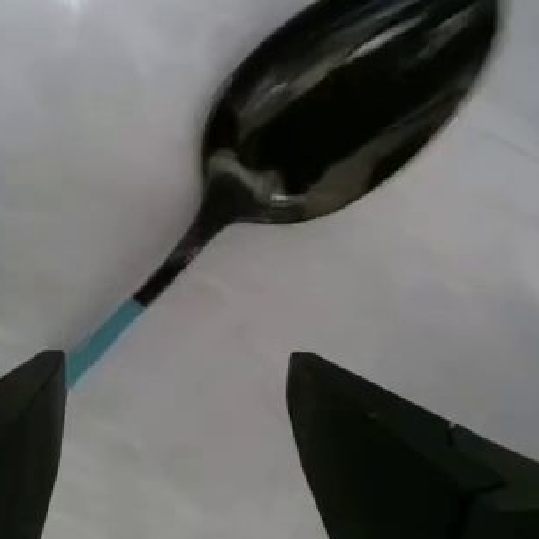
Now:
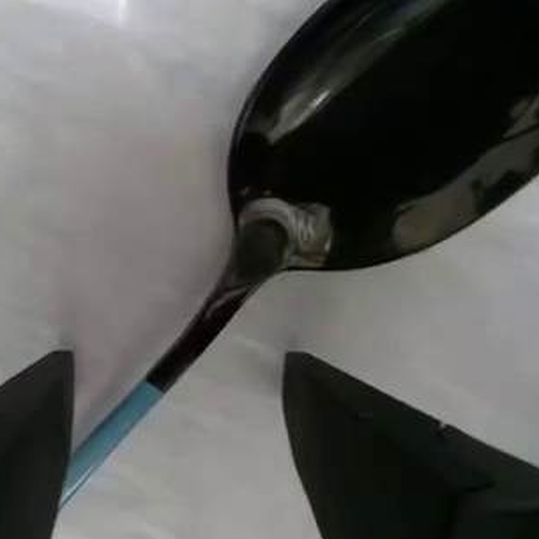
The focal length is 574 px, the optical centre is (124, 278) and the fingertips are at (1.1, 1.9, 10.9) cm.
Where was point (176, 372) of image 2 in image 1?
[155, 293]
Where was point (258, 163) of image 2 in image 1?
[228, 135]
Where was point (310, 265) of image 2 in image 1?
[257, 217]
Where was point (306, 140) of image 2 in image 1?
[264, 119]
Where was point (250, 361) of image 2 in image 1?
[208, 291]
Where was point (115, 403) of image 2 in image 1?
[106, 317]
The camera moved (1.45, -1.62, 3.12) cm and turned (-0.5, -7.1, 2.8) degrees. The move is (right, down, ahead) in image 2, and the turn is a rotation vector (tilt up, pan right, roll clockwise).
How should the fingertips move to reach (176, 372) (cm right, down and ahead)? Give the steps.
Same point in image 1: (155, 293)
Lens distortion: small
With the camera's turn undone = (155, 293) rotated by (0.5, 7.1, -2.8) degrees = (228, 285)
Disparity in y = 285 - 372 = -87 px
Pixels from centre = 285 - 278 = 7 px
Depth = (focal length * move down - pixels from centre * move ahead) / disparity = (574 * (-1.62) - 7 * 3.12) / (-87) = (-929.88 - 21.84) / (-87) = -951.72 / (-87) = 10.9 cm
Right of the camera = (x - centre x) * depth / focal length = (176 - 124) * 10.9 / 574 = 1.0 cm
Down from the camera = (y - centre y) * depth / focal length = (372 - 278) * 10.9 / 574 = 1.8 cm
Offset = (right, down, depth) - fingertips = (1.0, 1.8, 10.9) - (1.1, 1.9, 10.9) = (-0.1, -0.1, 0.0) cm
Between the fingers? yes
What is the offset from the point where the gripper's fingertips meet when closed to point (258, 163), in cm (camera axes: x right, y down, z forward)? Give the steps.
Same point in image 1: (228, 135)
Lens distortion: small
With the camera's turn undone = (228, 135) rotated by (0.5, 7.1, -2.8) degrees = (296, 118)
Disparity in y = 118 - 163 = -45 px
Pixels from centre = 118 - 278 = -160 px
Depth = (focal length * move down - pixels from centre * move ahead) / disparity = (574 * (-1.62) - (-160) * 3.12) / (-45) = (-929.88 - (-499.2)) / (-45) = -430.68 / (-45) = 9.6 cm
Right of the camera = (x - centre x) * depth / focal length = (258 - 124) * 9.6 / 574 = 2.2 cm
Down from the camera = (y - centre y) * depth / focal length = (163 - 278) * 9.6 / 574 = -1.9 cm
Offset = (right, down, depth) - fingertips = (2.2, -1.9, 9.6) - (1.1, 1.9, 10.9) = (1.1, -3.8, -1.3) cm
Between the fingers? no
